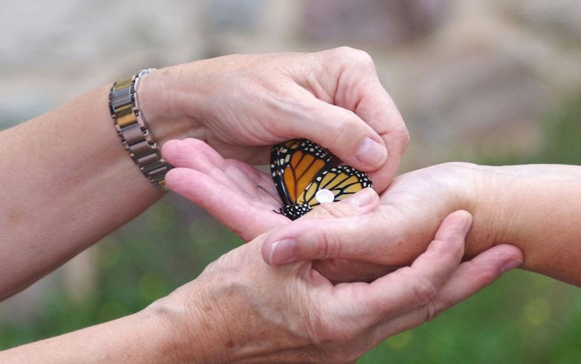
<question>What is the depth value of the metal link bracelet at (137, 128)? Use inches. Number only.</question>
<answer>23.0</answer>
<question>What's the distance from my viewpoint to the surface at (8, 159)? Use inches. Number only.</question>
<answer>23.1</answer>
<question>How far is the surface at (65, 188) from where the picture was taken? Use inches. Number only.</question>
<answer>23.3</answer>
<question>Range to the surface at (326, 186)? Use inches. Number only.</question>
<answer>21.7</answer>
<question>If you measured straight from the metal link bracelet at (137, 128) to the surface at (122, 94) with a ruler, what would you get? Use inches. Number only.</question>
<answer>0.7</answer>
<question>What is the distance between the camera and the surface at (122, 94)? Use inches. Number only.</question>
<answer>23.2</answer>
